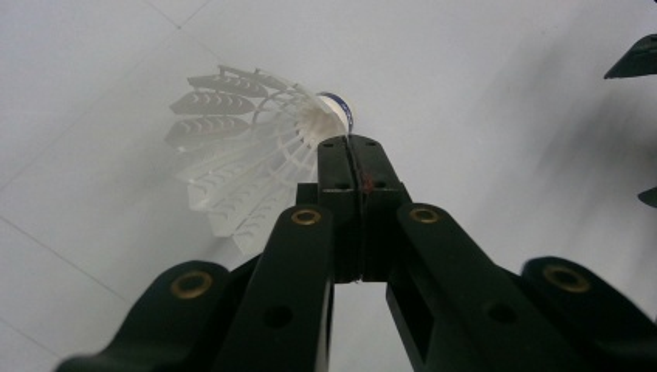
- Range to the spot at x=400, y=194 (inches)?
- Approx. 3.5 inches
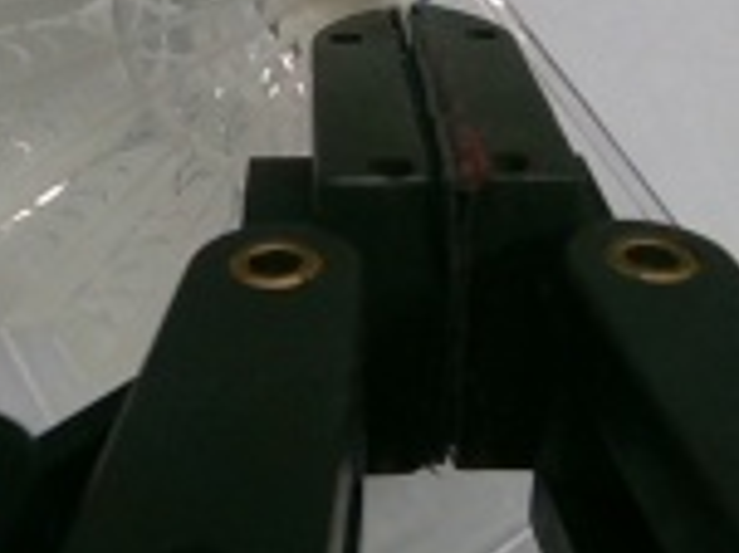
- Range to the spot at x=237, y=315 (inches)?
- Approx. 3.0 inches
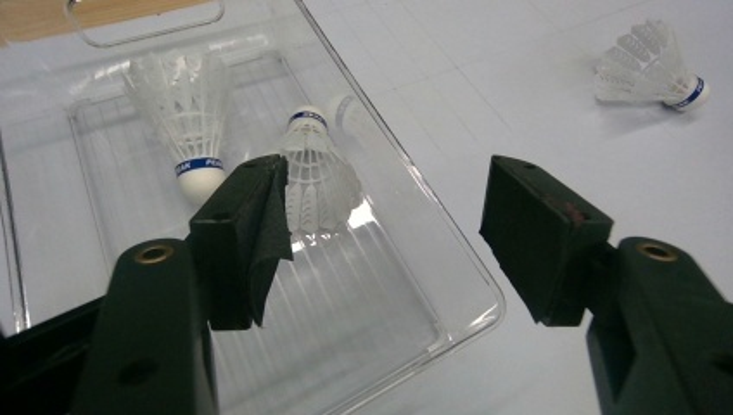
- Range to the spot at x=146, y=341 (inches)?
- Approx. 2.1 inches
